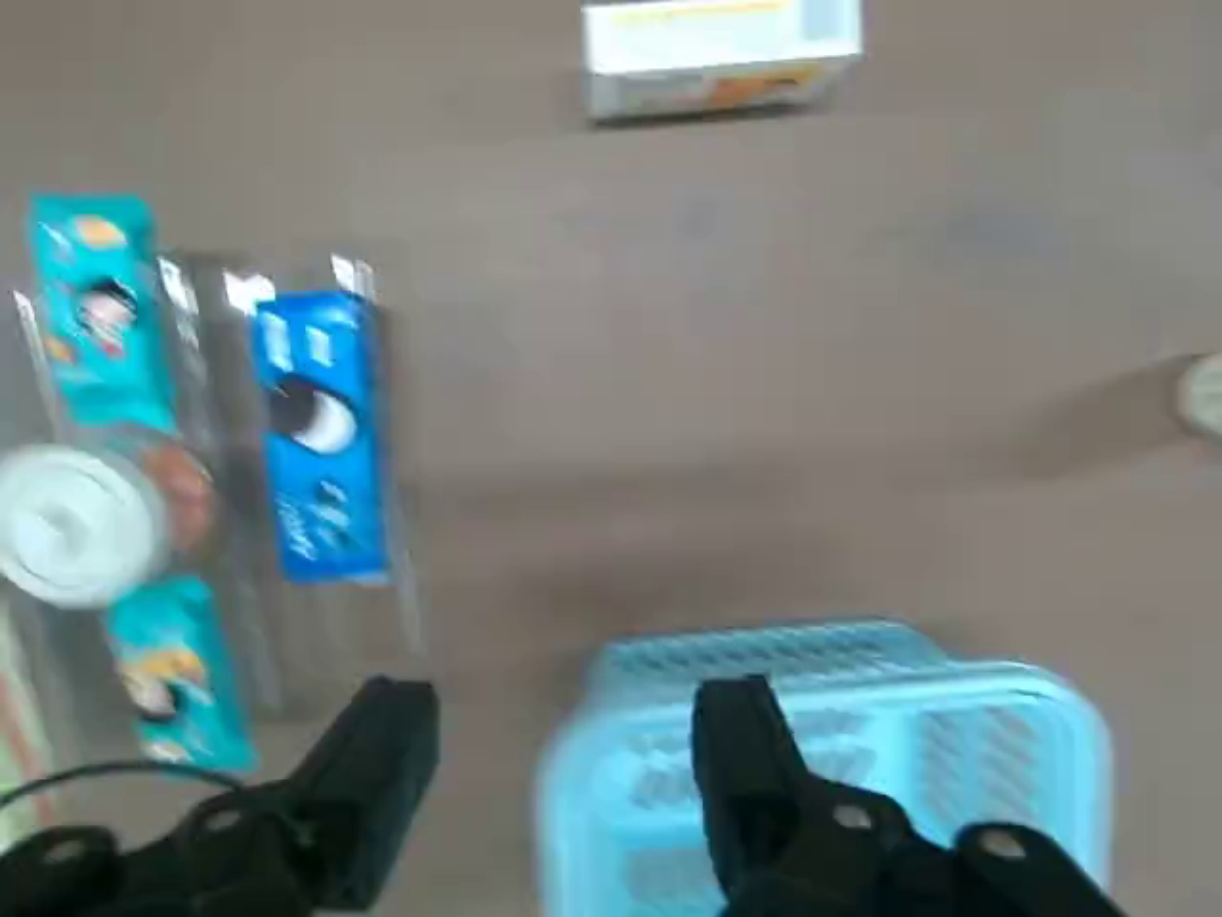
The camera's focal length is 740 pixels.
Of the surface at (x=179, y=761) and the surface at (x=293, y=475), the surface at (x=179, y=761) is higher.
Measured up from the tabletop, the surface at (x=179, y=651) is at 12.7 centimeters.
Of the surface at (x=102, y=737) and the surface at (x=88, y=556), the surface at (x=88, y=556) is higher.
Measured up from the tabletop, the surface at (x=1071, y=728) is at 17.0 centimeters.
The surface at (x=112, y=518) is 17.6 centimeters above the tabletop.
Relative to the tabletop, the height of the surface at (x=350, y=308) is 8.4 centimeters.
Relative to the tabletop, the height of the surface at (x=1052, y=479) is 0.0 centimeters.
